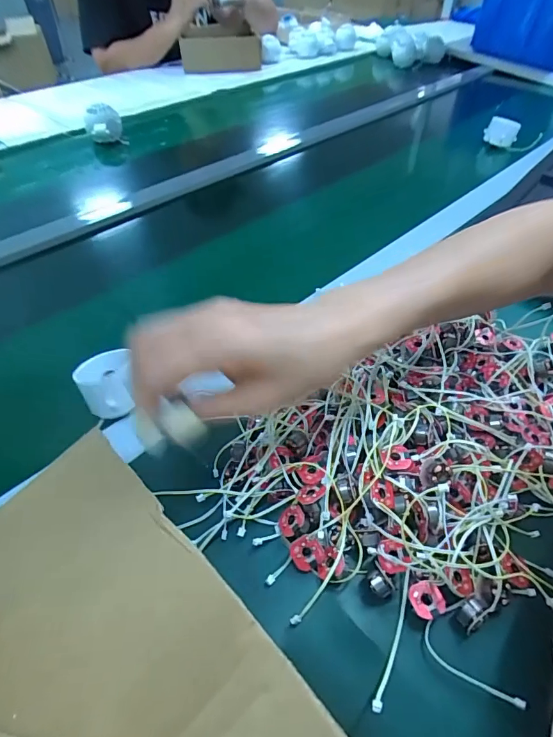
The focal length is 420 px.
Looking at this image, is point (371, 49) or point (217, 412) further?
point (371, 49)

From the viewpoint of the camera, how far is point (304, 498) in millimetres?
272

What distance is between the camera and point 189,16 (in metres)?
1.138

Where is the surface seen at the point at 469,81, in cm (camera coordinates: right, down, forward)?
(51.1, -76.0, 112.0)

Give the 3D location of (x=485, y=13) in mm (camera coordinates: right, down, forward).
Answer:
(557, -947, 1128)

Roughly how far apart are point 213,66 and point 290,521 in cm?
136.9

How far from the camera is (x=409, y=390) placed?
1.121 ft

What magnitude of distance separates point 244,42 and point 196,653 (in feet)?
4.547

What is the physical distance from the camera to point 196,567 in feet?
0.692

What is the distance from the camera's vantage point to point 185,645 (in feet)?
0.638

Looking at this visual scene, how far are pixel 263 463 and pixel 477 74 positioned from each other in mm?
1339

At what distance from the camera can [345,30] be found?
127.0cm

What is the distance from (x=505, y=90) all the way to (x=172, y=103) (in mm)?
837

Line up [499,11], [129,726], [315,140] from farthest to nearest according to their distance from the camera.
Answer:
[499,11] → [315,140] → [129,726]

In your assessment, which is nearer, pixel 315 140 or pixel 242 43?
pixel 315 140

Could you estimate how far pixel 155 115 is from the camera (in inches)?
35.53

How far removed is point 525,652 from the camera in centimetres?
24.7

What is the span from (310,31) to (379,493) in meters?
1.473

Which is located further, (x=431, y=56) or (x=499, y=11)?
(x=431, y=56)

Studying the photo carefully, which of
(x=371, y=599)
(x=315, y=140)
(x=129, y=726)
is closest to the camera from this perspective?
(x=129, y=726)

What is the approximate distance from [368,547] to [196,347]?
0.170 m

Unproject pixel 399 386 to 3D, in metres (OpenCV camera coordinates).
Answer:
(0.100, 0.014, 0.344)

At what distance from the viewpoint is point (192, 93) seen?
3.226ft
